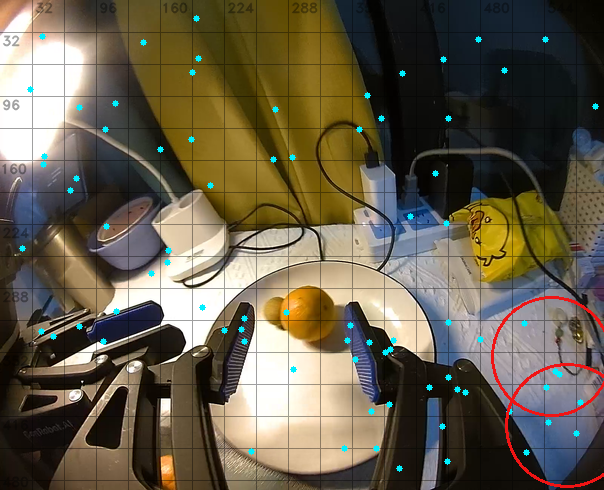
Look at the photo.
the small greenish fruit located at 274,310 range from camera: 19.2 centimeters.
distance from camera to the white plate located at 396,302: 17.1 centimeters.
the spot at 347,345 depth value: 17.0 centimeters.
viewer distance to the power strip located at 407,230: 22.5 centimeters.
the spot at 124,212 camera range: 34.2 centimeters.
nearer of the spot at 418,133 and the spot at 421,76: The spot at 421,76.
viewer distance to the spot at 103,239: 27.4 centimeters.
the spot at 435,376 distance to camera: 6.4 centimeters.
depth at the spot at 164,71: 16.8 centimeters.
